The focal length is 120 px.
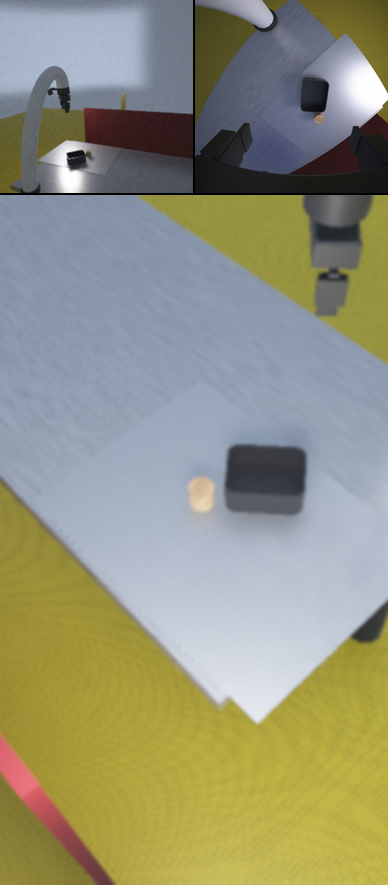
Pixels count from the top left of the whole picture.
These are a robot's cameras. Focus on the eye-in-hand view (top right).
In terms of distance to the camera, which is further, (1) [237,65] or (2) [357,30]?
(2) [357,30]

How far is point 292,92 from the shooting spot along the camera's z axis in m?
0.461

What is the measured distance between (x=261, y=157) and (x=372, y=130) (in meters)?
0.704

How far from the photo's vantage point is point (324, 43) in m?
0.396

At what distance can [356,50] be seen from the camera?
387 mm

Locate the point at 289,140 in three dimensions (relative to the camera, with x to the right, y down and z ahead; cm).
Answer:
(-1.3, 20.2, 53.7)

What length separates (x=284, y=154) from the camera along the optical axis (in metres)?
0.568

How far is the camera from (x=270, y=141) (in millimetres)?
549

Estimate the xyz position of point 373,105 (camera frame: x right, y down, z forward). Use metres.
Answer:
(0.354, 0.041, 0.446)

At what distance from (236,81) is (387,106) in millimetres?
1710

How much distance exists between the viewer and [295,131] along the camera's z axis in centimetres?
51.5

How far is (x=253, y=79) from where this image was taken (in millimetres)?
462

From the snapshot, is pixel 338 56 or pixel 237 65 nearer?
pixel 338 56

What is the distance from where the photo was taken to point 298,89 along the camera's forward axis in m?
0.456

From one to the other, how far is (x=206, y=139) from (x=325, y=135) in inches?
27.82

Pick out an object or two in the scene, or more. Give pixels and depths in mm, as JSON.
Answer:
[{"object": "cylinder", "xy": [318, 117], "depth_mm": 446}, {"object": "tray", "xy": [314, 94], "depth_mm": 453}]

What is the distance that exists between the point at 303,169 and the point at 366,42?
1426 mm

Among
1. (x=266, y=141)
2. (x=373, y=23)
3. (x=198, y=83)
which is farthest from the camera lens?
(x=198, y=83)
